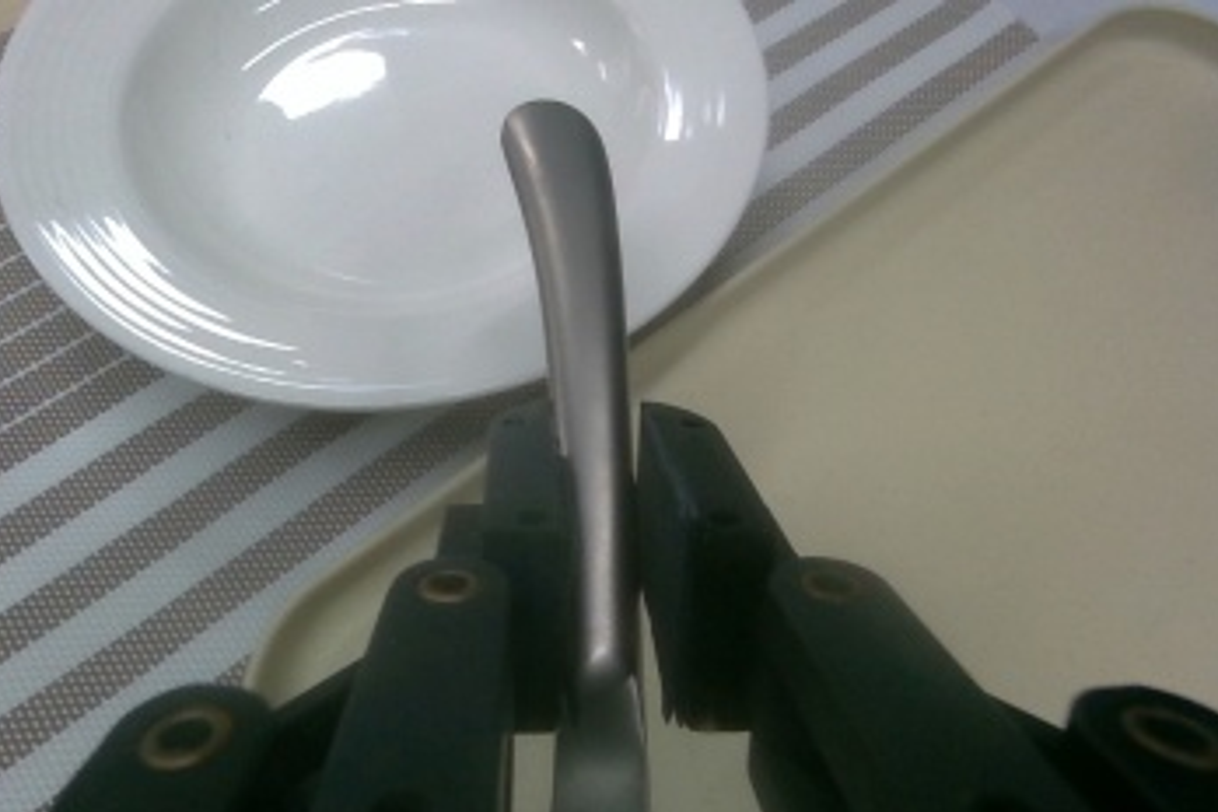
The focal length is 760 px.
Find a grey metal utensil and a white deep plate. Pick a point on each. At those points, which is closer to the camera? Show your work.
Grey metal utensil: pixel (554, 145), depth: about 12.0 cm
White deep plate: pixel (253, 176), depth: about 22.8 cm
Depths: 12.0 < 22.8
Answer: grey metal utensil
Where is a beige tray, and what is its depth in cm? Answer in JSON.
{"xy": [974, 372], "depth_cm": 21.5}
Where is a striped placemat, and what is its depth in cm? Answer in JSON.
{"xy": [64, 516], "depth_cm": 19.0}
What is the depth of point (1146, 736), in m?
0.057
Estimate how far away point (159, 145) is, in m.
0.216
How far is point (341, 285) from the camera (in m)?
0.213
